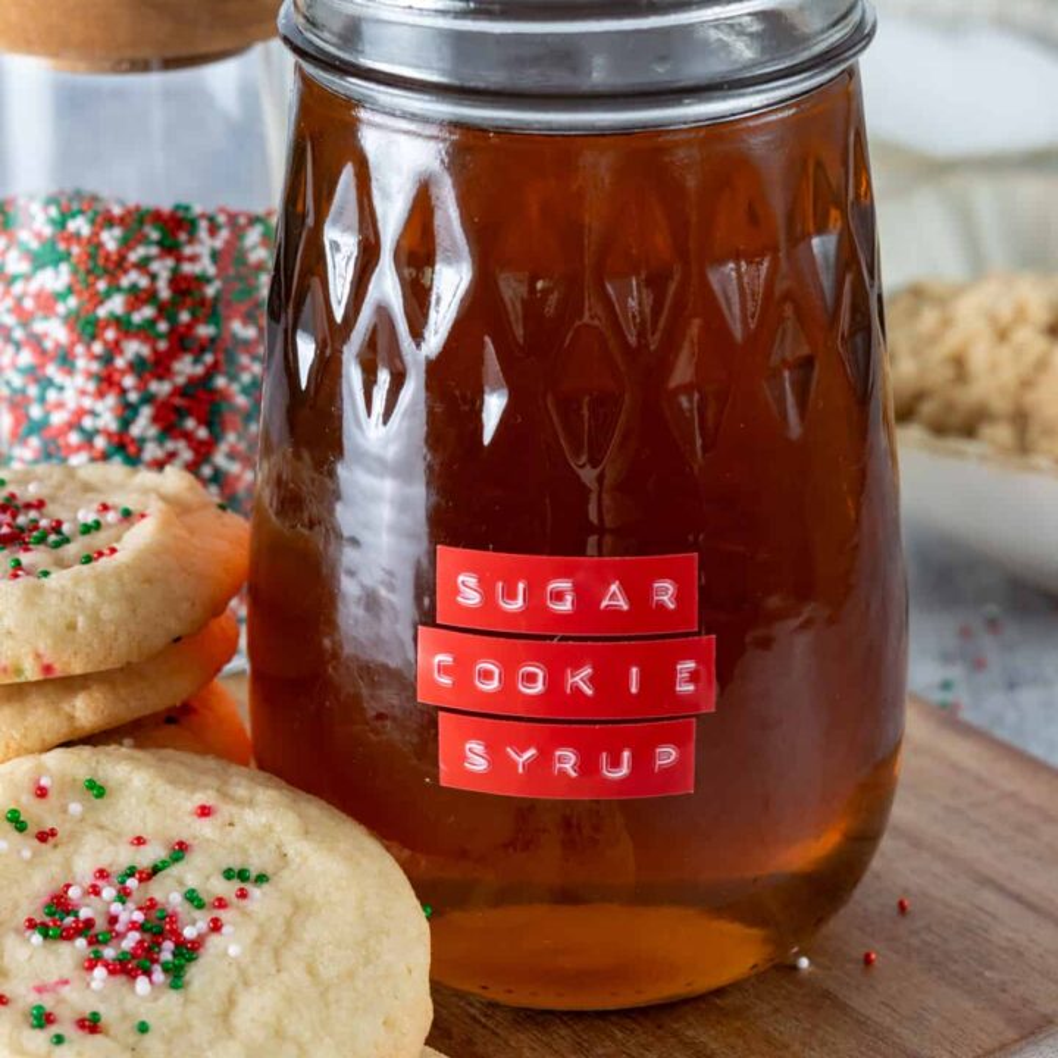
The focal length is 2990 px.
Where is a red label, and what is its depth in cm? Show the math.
Position in the image: (566, 675)
Endpoints: (419, 672), (713, 681)
Size in the image = √((713 − 419)² + (681 − 672)²) = 294 px
True size ≈ 3.4 cm
Depth = focal length × true size / size in the image = 2990 × 3.4 / 294 = 34.6 cm
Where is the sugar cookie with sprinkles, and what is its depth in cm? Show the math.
Position in the image: (190, 728)
Endpoints: (84, 739), (244, 725)
Size in the image = √((244 − 84)² + (739 − 725)²) = 161 px
True size ≈ 2.1 cm
Depth = focal length × true size / size in the image = 2990 × 2.1 / 161 = 39.0 cm
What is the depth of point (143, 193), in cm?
46.3
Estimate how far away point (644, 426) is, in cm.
33.8
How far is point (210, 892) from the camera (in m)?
0.338
